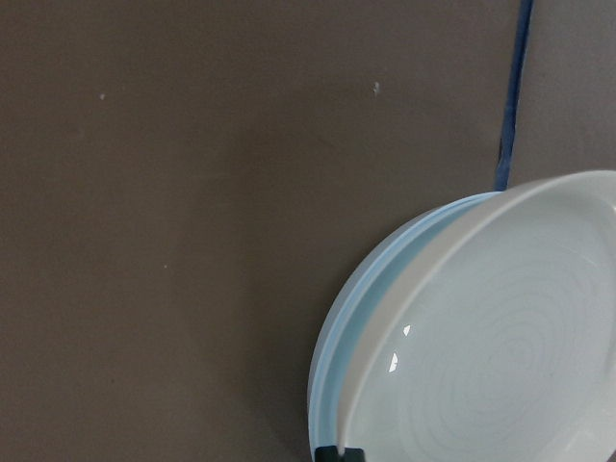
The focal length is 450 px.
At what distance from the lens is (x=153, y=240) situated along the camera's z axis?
0.168 meters

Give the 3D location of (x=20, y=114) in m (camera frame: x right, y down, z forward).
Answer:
(-0.090, -0.040, 0.143)

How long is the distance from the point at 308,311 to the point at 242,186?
0.210 ft

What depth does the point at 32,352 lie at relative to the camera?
0.520 ft

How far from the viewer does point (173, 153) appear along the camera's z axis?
16.4 centimetres

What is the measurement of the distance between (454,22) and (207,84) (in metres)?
0.116

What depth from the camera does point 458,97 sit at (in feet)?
0.694

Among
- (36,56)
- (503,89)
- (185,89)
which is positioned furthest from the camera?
(503,89)

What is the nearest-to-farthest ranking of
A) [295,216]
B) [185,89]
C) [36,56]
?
1. [36,56]
2. [185,89]
3. [295,216]

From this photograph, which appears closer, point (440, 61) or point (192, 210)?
point (192, 210)

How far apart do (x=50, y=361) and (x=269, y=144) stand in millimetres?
113

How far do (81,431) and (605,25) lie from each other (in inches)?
12.48

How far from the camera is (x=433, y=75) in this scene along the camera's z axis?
0.203m

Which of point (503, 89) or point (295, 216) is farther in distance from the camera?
point (503, 89)

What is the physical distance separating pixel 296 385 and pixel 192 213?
0.093 m

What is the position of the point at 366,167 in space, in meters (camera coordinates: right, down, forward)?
(0.026, -0.031, 0.199)

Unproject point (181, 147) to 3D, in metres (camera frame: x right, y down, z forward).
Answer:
(-0.046, -0.033, 0.165)

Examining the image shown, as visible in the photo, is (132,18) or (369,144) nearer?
(132,18)

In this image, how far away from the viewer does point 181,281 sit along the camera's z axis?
175mm

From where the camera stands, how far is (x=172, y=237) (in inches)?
6.70

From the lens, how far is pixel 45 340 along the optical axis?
15.9cm

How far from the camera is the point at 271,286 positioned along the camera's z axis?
192mm

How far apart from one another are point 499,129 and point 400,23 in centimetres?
7.5
